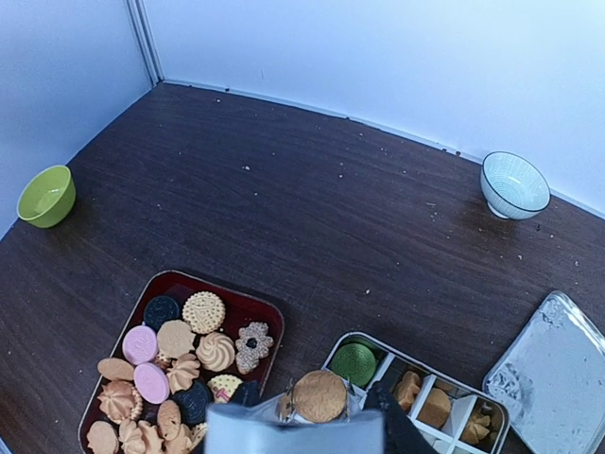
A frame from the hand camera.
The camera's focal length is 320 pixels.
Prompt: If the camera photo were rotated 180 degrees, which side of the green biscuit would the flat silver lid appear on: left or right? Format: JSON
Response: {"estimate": "left"}

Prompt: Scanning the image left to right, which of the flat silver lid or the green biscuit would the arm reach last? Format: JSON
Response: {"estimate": "the flat silver lid"}

